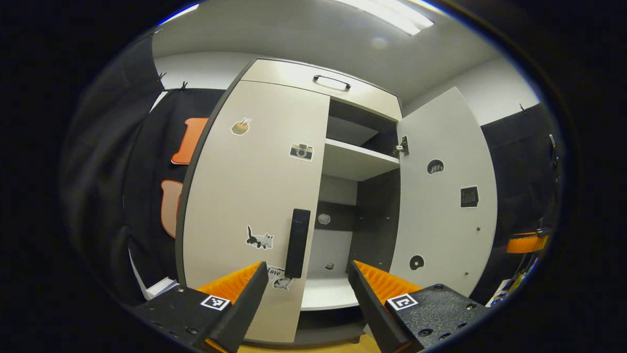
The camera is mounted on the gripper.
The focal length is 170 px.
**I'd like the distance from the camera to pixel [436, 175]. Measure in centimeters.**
29.0 cm

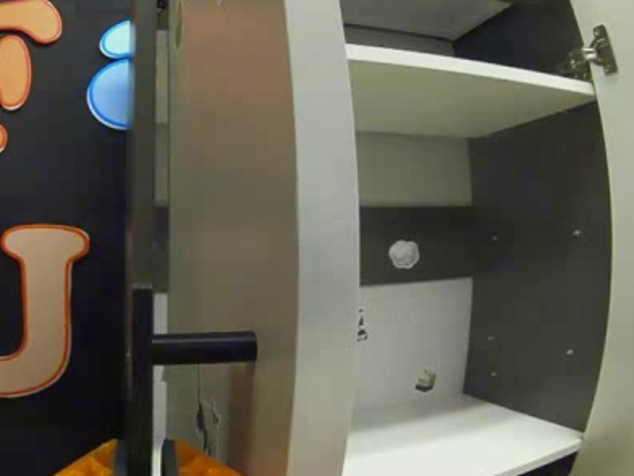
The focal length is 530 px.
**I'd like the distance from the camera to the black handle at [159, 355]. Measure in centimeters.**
11.6 cm

